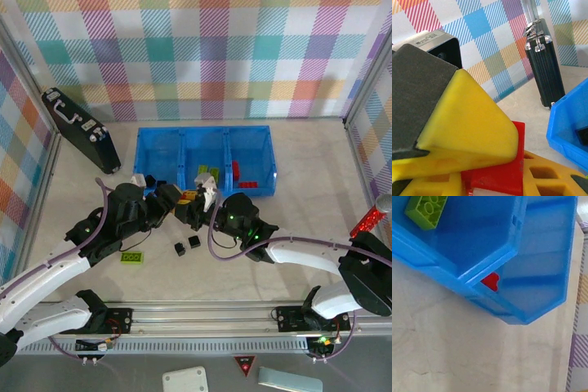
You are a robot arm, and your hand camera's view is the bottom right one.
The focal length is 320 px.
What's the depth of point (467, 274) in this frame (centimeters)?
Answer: 34.1
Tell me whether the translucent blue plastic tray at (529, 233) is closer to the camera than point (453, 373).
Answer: no
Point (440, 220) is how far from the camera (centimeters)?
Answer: 39.9
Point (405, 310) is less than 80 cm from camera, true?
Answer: yes
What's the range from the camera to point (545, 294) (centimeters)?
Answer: 45.3
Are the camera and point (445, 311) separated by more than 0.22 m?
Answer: yes
